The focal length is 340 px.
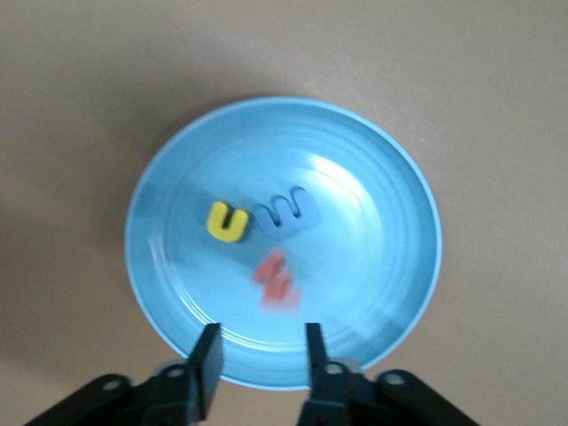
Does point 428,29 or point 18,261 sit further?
point 18,261

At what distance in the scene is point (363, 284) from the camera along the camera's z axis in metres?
0.237

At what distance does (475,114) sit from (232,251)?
0.583 ft

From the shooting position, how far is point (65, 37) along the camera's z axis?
0.651 ft

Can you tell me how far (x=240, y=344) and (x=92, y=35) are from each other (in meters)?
0.218

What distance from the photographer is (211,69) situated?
0.204m

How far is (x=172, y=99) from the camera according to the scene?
0.209m

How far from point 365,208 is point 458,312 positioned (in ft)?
0.363

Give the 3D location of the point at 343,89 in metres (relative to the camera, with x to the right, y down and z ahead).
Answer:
(0.035, -0.076, 0.208)

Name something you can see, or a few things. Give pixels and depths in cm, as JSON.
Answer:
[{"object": "red letter", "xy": [278, 280], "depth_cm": 23.7}, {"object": "blue plate", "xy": [372, 178], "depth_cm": 21.6}]

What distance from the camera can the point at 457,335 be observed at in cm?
25.5

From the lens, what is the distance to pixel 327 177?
0.218 meters

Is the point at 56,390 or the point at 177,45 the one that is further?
the point at 56,390

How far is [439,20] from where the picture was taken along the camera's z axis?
198 millimetres

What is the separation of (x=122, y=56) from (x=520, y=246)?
28.7cm

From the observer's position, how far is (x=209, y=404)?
13.1cm

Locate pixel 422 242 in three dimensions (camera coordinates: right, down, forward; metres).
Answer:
(0.087, 0.018, 0.218)

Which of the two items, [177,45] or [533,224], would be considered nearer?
[177,45]
